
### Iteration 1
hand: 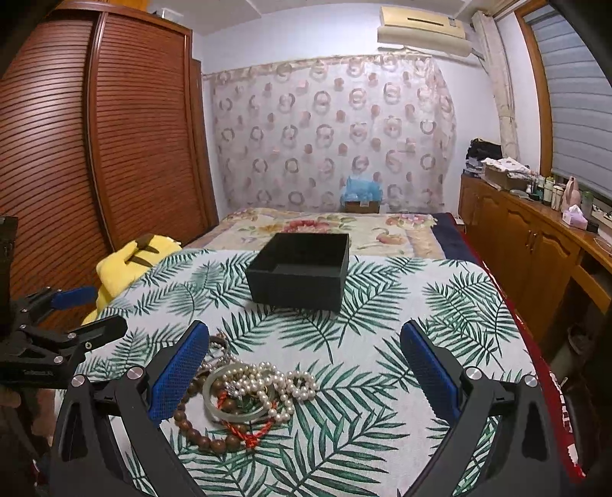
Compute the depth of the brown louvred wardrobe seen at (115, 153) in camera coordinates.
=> 685mm
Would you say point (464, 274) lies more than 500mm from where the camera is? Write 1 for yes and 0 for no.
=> 0
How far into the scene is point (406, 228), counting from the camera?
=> 1246mm

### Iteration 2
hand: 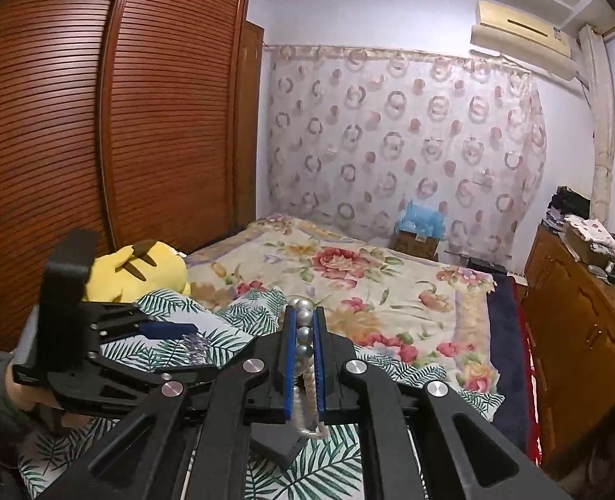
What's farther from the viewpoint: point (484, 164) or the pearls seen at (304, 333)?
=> Point (484, 164)
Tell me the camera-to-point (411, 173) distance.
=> 1829mm

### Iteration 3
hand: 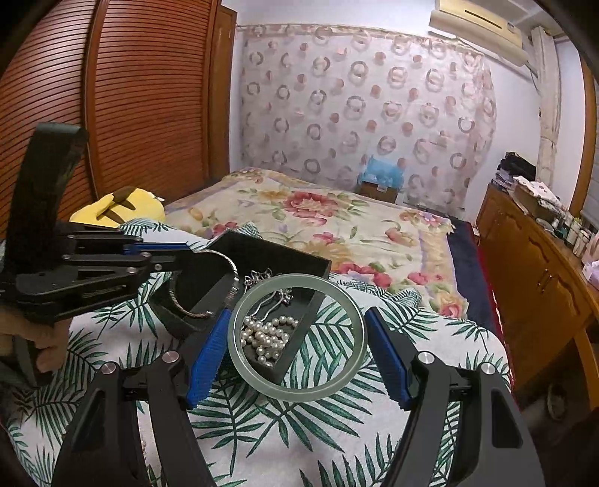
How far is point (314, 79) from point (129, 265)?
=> 2085mm
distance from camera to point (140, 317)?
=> 214mm
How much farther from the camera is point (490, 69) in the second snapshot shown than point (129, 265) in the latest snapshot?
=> 1080mm
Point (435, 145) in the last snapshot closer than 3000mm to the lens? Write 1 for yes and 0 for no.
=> 1

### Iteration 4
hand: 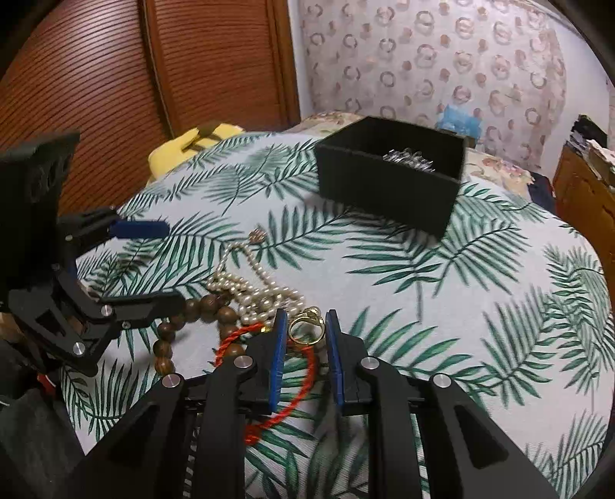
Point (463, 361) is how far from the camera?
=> 111mm
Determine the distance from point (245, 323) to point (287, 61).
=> 1517mm
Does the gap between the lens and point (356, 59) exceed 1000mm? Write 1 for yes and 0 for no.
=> 1
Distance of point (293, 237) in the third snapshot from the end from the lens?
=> 1402mm
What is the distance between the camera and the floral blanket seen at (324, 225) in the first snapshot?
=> 1353mm
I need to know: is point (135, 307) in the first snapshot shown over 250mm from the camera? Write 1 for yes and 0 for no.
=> 1
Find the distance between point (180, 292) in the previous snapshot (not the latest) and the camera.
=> 209mm
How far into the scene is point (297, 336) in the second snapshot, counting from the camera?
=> 109mm
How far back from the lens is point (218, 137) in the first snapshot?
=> 2081mm
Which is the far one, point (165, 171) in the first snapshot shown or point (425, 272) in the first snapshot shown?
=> Point (165, 171) in the first snapshot shown
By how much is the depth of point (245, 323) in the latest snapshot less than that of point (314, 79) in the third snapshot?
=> 1417mm
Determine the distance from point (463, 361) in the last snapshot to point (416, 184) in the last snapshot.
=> 129mm
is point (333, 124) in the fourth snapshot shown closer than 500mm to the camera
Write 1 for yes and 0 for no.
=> 0
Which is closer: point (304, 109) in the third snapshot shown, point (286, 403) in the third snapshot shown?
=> Point (286, 403) in the third snapshot shown
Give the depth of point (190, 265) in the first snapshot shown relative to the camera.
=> 458mm
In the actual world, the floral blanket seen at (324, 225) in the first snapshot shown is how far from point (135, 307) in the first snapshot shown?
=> 1133mm
